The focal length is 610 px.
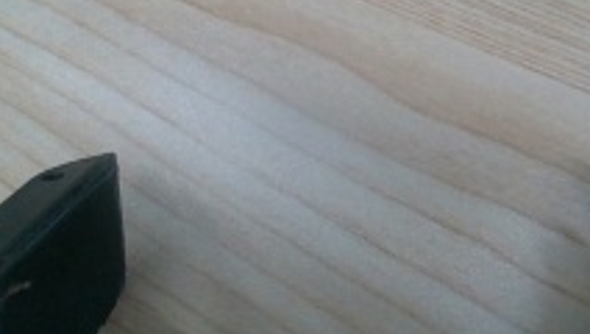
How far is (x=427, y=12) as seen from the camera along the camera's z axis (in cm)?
13.2

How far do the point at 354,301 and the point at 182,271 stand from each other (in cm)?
3.1

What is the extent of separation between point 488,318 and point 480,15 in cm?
6.6

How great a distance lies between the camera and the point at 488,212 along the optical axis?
111 millimetres

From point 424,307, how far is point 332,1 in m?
0.069

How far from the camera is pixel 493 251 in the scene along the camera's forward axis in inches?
4.25

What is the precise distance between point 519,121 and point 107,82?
0.275 feet

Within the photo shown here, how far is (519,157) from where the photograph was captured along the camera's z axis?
116 mm

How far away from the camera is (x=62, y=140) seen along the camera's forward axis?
0.120 meters

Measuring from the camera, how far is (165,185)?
115mm

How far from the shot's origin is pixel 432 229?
0.110m

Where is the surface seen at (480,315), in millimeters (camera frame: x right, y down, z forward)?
(32, 26, 103)

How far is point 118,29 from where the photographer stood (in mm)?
131

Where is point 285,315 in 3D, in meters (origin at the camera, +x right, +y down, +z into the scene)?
(-0.002, 0.026, 0.104)

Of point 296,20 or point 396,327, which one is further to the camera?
point 296,20

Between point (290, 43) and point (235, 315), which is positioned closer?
point (235, 315)

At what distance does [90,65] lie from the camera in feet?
0.416

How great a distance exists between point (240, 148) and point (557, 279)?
63 millimetres

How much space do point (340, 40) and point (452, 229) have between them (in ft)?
0.154

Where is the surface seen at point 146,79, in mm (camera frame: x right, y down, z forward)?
(-30, -18, 125)
